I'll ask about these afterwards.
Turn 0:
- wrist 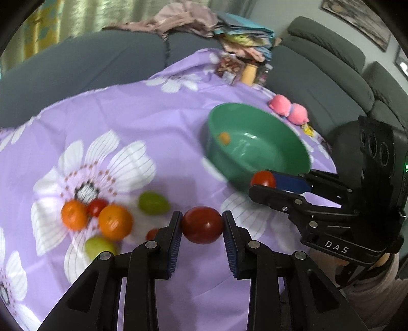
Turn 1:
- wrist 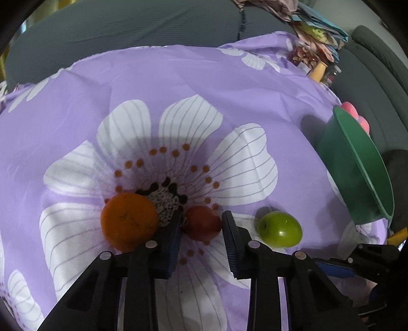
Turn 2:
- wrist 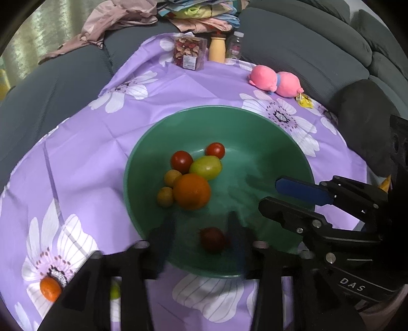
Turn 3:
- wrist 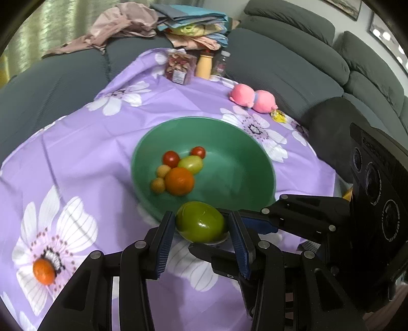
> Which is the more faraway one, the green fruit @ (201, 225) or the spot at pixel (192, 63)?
the spot at pixel (192, 63)
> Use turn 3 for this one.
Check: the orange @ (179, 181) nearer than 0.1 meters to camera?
Nope.
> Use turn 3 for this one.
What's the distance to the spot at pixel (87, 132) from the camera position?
Close to 0.286 meters.
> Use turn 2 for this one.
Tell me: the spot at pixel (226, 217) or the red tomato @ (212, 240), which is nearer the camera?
The red tomato @ (212, 240) is nearer the lens.
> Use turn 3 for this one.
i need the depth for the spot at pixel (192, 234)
I'd estimate 0.106 meters.
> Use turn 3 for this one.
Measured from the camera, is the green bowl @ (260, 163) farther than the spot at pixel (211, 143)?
Nope.
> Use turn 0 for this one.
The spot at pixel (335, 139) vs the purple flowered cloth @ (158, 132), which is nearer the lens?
It looks like the purple flowered cloth @ (158, 132) is nearer.
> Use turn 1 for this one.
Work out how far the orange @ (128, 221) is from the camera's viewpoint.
About 0.085 meters from the camera.
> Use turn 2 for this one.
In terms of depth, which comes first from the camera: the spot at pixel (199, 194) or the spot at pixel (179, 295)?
That's the spot at pixel (179, 295).
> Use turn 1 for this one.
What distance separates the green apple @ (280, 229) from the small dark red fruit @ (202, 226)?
About 0.062 meters.
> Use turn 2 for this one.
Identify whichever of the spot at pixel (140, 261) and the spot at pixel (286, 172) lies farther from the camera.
My answer is the spot at pixel (286, 172).
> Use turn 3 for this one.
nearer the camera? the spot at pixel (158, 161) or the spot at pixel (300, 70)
I'd say the spot at pixel (158, 161).
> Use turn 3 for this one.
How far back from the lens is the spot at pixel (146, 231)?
It's roughly 0.184 meters from the lens.
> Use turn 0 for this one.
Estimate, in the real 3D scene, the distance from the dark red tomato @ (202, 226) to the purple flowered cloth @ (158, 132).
0.213 meters
